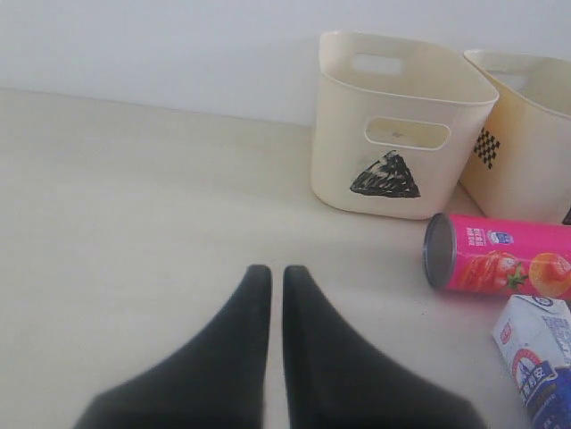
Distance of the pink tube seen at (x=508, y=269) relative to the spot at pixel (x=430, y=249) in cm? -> 6.7
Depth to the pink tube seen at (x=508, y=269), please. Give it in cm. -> 36.6
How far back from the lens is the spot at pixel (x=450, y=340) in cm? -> 35.4
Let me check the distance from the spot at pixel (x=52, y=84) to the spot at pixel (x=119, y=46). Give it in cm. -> 13.2
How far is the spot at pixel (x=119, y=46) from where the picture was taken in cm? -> 64.0
